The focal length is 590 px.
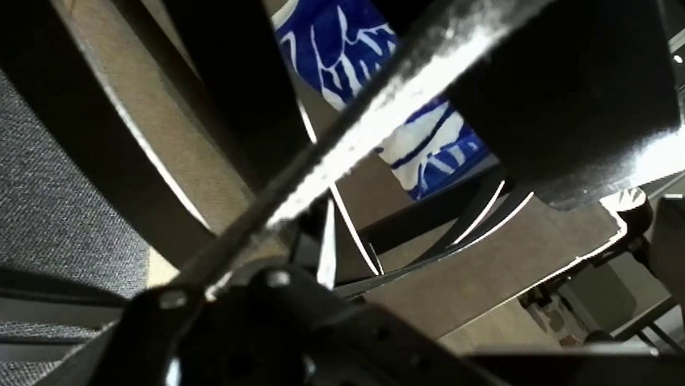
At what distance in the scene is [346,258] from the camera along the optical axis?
225 millimetres

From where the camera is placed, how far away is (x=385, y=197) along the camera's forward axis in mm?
1529

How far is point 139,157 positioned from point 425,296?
145.1 cm

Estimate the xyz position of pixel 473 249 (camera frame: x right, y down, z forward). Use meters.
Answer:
(0.322, 0.138, 1.436)

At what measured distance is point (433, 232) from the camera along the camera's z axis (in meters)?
0.469

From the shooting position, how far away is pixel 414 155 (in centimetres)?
135.0

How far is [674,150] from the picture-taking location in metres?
0.188

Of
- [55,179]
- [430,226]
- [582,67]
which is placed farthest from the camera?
[55,179]

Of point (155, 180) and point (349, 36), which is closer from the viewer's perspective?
point (155, 180)

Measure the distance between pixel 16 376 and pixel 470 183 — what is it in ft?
1.143

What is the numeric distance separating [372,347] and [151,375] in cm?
3.3

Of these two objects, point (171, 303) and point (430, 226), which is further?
point (430, 226)

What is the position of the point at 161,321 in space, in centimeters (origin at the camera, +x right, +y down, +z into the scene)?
(-3.1, 2.2, 10.4)

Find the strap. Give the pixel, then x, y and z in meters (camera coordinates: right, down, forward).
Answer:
(434, 137), at (0.208, -0.125, 1.325)

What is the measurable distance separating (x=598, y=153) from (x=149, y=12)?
1952 mm

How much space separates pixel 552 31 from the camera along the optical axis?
128 mm

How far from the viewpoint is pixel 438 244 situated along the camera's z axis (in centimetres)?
38.1

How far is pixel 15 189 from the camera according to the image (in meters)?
0.491
